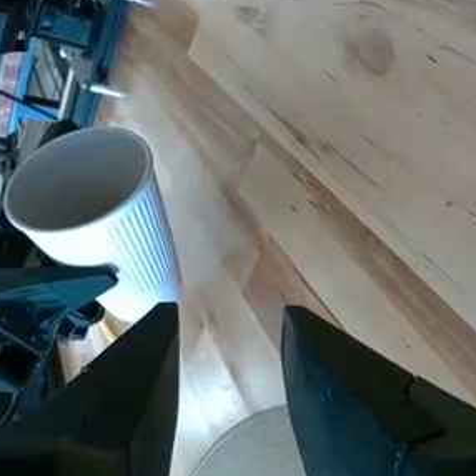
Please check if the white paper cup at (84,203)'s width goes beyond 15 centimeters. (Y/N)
N

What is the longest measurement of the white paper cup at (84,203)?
approx. 11.1 centimeters

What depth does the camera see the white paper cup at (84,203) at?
approx. 32.9 centimeters

